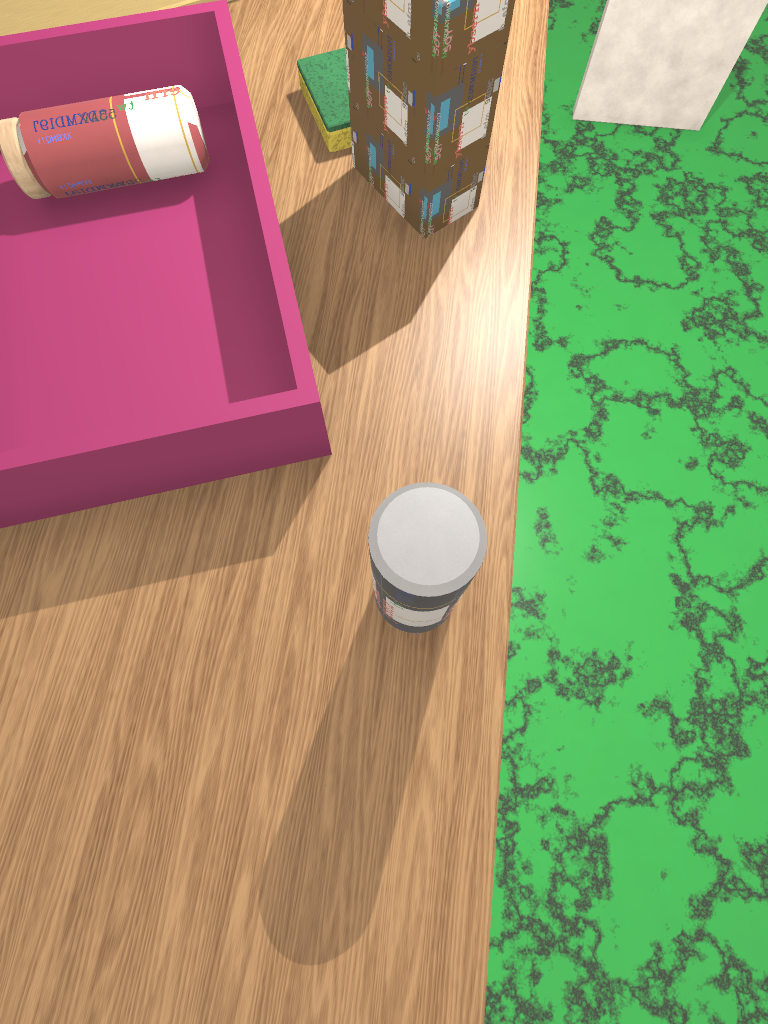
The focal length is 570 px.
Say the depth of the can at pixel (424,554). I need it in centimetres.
about 24.7 centimeters
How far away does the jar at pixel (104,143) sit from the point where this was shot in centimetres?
about 44.1 centimeters
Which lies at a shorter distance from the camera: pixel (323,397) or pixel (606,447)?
pixel (323,397)
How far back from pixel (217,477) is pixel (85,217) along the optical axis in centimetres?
about 8.0 centimeters
